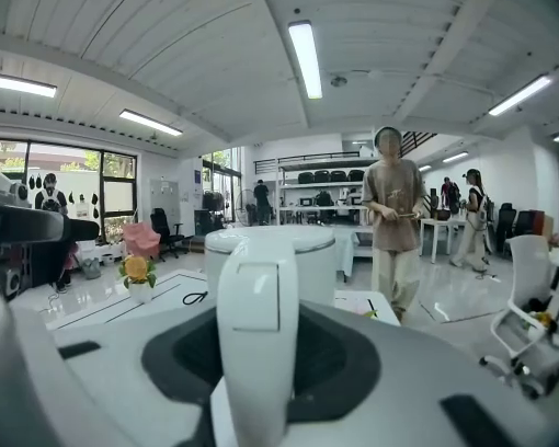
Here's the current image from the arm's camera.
Input: Estimate the distance from the camera to the spot at pixel (x=369, y=98).
Output: Maybe 219 cm.
Input: What's the as-the-crow-flies distance from the spot at pixel (x=291, y=122) to the spot at pixel (x=244, y=180)?
Output: roughly 291 cm
Input: Estimate the camera's range to the spot at pixel (x=409, y=197).
Output: I'd estimate 105 cm.
Input: What's the depth to the spot at pixel (x=291, y=122)?
Output: Roughly 316 cm from the viewpoint.
Input: Can you tell how far the spot at pixel (x=294, y=105) is from the camera?
Output: Estimated at 254 cm.
Input: Length of the straight line joining the spot at pixel (x=369, y=98) and the spot at pixel (x=250, y=167)?
Output: About 439 cm, straight-line.
Input: What distance separates the spot at pixel (x=409, y=197) from the spot at pixel (x=248, y=93)?
Output: It's about 254 cm.
